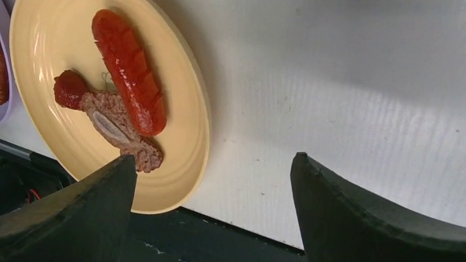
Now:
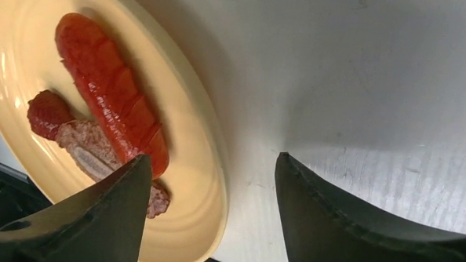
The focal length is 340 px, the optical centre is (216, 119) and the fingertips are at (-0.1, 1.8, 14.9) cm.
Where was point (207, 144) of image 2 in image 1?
[197, 110]
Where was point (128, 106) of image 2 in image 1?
[141, 77]
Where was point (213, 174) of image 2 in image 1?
[199, 135]
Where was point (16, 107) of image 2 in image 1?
[40, 82]
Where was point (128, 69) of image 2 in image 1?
[142, 51]
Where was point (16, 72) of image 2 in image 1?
[45, 55]
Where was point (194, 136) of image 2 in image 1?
[187, 104]
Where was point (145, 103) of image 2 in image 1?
[152, 77]
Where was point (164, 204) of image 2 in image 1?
[158, 160]
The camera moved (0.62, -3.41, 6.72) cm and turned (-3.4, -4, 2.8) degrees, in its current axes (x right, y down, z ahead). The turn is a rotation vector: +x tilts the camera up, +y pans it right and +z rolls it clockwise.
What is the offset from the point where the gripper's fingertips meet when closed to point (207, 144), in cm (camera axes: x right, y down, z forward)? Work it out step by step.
Match in image 1: (197, 110)
Lens distortion: small
Corrected for the turn = (197, 110) rotated by (3.4, 4, -2.8) degrees = (220, 90)
Disparity in y = 90 - 144 = -54 px
Pixels from centre = 90 - 119 = -29 px
Depth = (focal length * move down - pixels from centre * move ahead) / disparity = (340 * (-3.41) - (-29) * 6.72) / (-54) = (-1159.4 - (-194.88)) / (-54) = -964.52 / (-54) = 17.9 cm
Right of the camera = (x - centre x) * depth / focal length = (207 - 216) * 17.9 / 340 = -0.5 cm
Down from the camera = (y - centre y) * depth / focal length = (144 - 119) * 17.9 / 340 = 1.3 cm
From the fingertips = (right, down, depth) - fingertips = (-0.5, 1.3, 17.9) - (-0.1, 1.8, 14.9) = (-0.4, -0.5, 3.0) cm
Would closing now pinch that exact spot? no
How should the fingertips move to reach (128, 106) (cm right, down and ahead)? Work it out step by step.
Match in image 1: (141, 77)
Lens distortion: small
Corrected for the turn = (141, 77) rotated by (3.4, 4, -2.8) degrees = (163, 60)
Disparity in y = 60 - 106 = -46 px
Pixels from centre = 60 - 119 = -59 px
Depth = (focal length * move down - pixels from centre * move ahead) / disparity = (340 * (-3.41) - (-59) * 6.72) / (-46) = (-1159.4 - (-396.48)) / (-46) = -762.92 / (-46) = 16.6 cm
Right of the camera = (x - centre x) * depth / focal length = (128 - 216) * 16.6 / 340 = -4.3 cm
Down from the camera = (y - centre y) * depth / focal length = (106 - 119) * 16.6 / 340 = -0.6 cm
From the fingertips = (right, down, depth) - fingertips = (-4.3, -0.6, 16.6) - (-0.1, 1.8, 14.9) = (-4.2, -2.4, 1.7) cm
Would closing now pinch that exact spot? no
